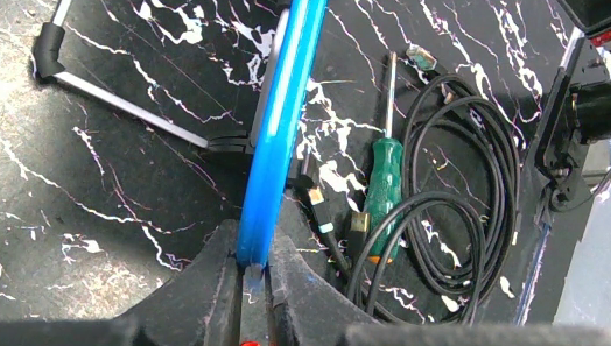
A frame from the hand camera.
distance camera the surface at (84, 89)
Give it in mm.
The camera is separated from the surface at (84, 89) by 244mm.

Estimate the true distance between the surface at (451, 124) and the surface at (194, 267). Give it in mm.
The surface at (194, 267) lies at a distance from the surface at (451, 124) of about 360mm.

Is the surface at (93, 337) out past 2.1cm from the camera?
yes

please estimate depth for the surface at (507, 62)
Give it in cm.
Seen from the camera, the surface at (507, 62) lies at a depth of 50.7cm.

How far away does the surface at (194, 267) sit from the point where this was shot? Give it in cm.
The z-distance from the camera to the surface at (194, 267) is 10.4cm.

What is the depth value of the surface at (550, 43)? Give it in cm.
From the lens, the surface at (550, 43) is about 56.9cm away.

